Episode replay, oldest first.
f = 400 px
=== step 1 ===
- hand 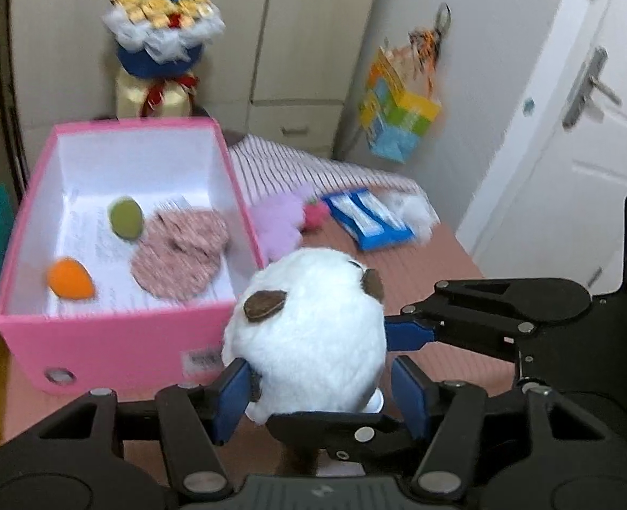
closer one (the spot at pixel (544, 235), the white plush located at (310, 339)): white plush located at (310, 339)
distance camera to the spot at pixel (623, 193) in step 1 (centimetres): 105
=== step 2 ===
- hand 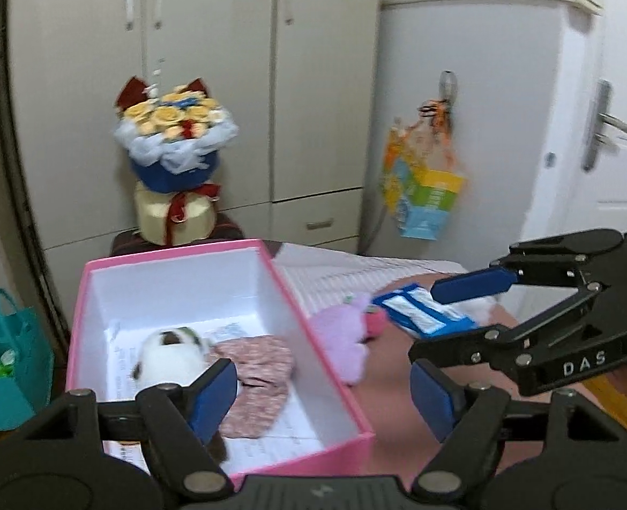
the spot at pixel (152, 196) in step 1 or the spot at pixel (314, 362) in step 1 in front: spot at pixel (314, 362) in step 1
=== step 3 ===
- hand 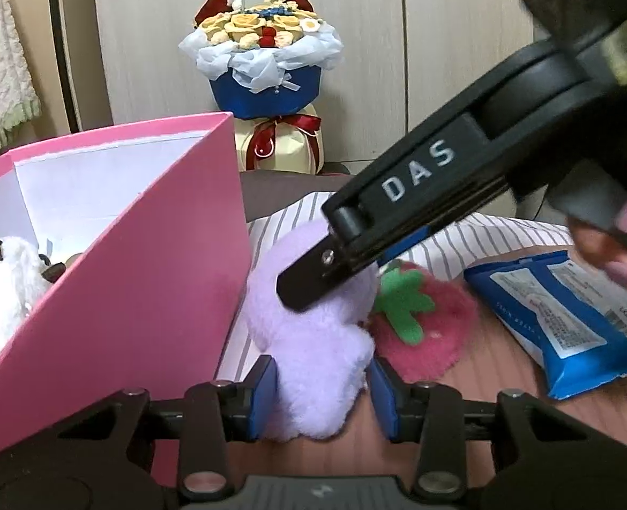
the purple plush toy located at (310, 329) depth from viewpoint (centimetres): 16
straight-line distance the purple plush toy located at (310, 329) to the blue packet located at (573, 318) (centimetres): 14
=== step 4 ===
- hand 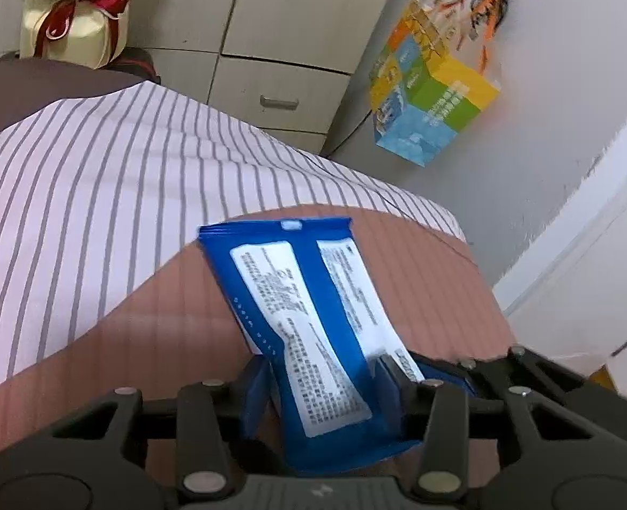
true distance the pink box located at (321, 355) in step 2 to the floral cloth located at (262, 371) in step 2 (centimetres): 8
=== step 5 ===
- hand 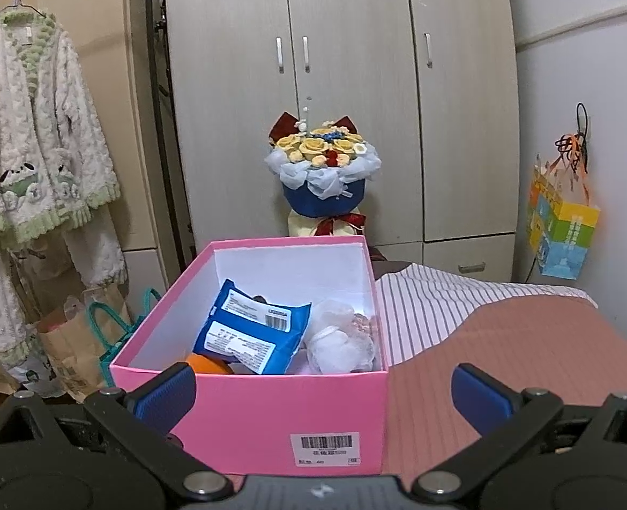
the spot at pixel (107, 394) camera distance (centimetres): 9
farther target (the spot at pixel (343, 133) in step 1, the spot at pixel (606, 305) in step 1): spot at pixel (343, 133) in step 1
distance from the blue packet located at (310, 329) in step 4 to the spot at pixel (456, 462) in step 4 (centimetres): 11
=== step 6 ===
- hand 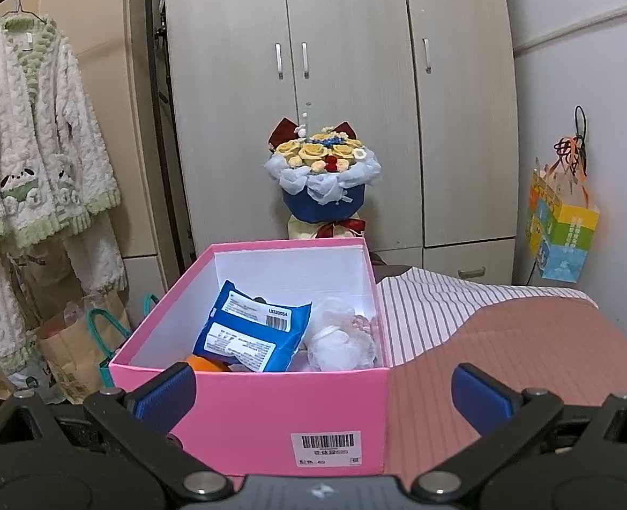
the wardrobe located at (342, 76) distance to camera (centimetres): 107
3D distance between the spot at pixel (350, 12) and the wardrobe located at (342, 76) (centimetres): 20
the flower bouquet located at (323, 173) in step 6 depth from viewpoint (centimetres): 88
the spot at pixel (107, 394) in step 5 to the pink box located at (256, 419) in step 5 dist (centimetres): 20
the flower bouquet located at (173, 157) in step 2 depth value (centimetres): 75
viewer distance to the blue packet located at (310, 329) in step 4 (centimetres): 17
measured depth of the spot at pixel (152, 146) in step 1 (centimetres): 45
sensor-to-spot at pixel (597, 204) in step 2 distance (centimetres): 86
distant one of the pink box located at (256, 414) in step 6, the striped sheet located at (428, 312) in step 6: striped sheet
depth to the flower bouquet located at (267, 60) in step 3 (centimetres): 57
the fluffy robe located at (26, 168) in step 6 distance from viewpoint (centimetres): 82
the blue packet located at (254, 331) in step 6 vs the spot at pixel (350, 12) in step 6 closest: blue packet located at (254, 331) in step 6
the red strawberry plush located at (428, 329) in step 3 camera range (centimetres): 18
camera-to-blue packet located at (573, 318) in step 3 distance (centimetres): 18
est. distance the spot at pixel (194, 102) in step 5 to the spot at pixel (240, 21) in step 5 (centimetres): 27
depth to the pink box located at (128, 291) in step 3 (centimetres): 11
